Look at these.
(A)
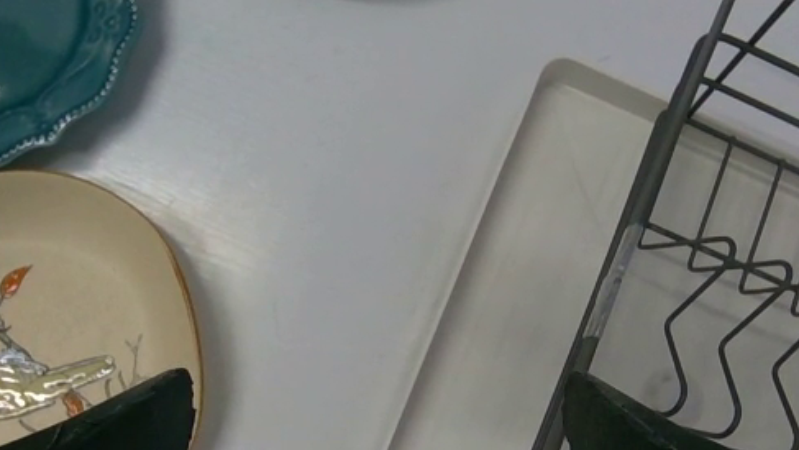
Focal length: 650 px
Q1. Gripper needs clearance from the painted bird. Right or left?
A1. right

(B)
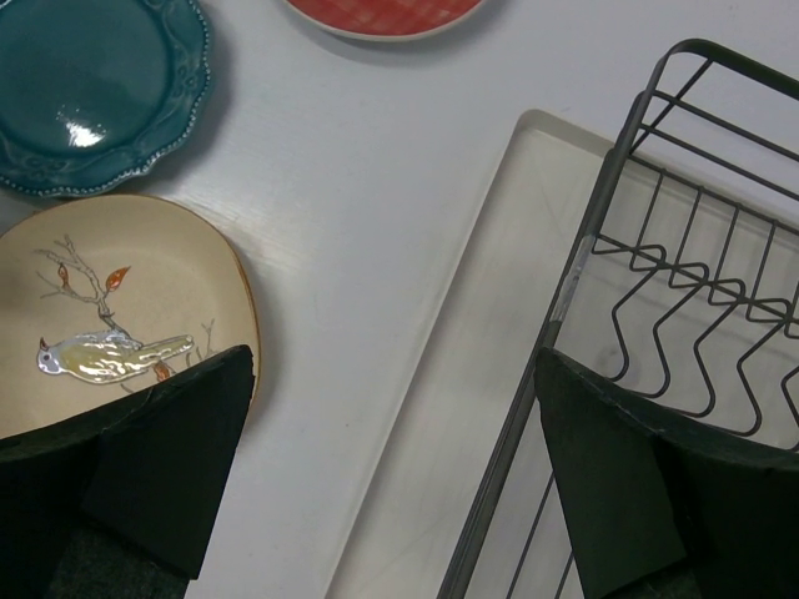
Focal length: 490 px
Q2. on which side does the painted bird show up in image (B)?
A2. left

